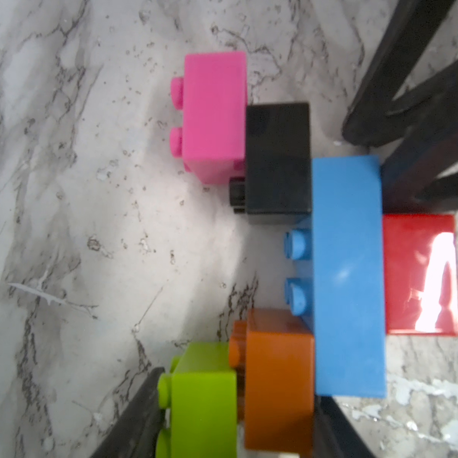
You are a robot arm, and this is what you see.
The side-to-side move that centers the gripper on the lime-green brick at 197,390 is 0.9 cm to the left.
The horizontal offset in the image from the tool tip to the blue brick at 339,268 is 3.3 cm to the right.
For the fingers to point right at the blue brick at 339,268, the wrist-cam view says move up.
